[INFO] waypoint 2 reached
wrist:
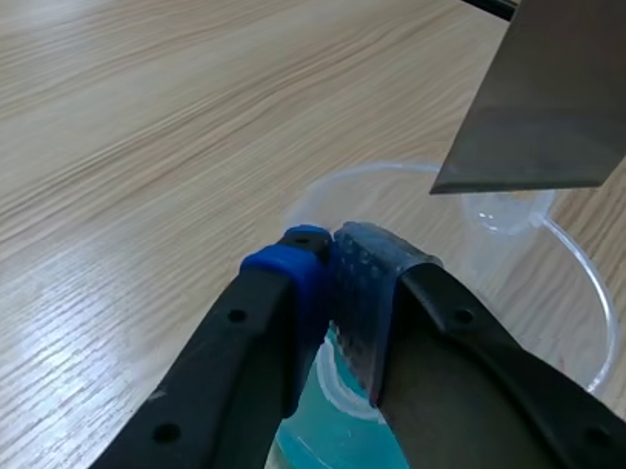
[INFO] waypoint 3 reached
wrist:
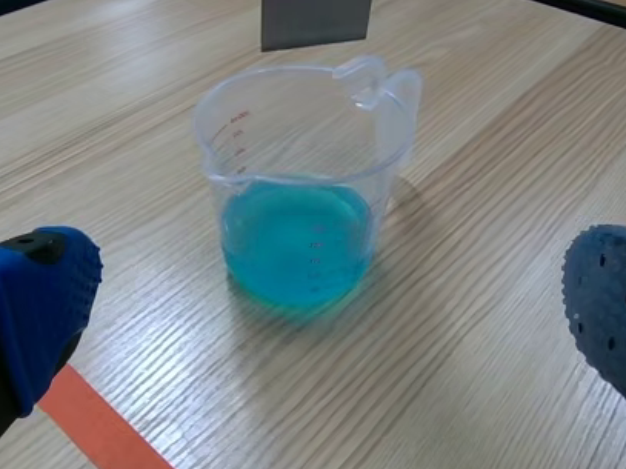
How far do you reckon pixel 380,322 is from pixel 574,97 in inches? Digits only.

10.4

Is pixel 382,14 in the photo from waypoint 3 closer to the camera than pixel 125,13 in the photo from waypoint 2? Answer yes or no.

No

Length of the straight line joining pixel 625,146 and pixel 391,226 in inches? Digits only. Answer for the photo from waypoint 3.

7.2

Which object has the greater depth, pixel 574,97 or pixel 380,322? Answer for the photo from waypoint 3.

pixel 574,97

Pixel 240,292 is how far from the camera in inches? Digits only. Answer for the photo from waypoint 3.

11.8

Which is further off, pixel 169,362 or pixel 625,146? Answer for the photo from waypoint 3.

pixel 625,146

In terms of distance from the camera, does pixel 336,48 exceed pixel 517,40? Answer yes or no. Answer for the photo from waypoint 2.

Yes

